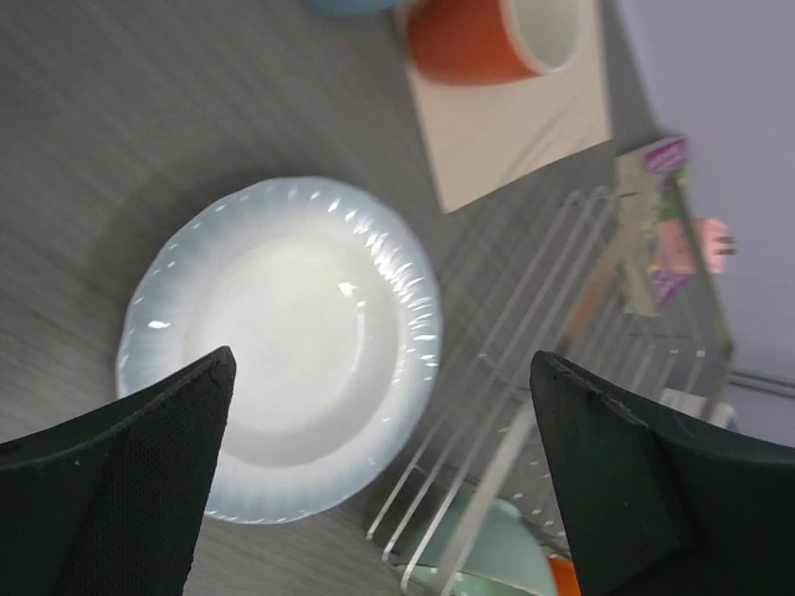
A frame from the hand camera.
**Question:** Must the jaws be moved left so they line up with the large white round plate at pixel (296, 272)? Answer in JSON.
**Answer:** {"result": true}

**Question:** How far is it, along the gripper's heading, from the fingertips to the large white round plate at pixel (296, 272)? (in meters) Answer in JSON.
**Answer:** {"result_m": 0.127}

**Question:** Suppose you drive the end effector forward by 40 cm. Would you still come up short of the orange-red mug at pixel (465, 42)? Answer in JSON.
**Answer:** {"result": false}

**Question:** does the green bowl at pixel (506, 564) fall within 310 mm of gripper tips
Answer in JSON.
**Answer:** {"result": true}

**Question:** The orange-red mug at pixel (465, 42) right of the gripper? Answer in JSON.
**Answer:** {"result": true}

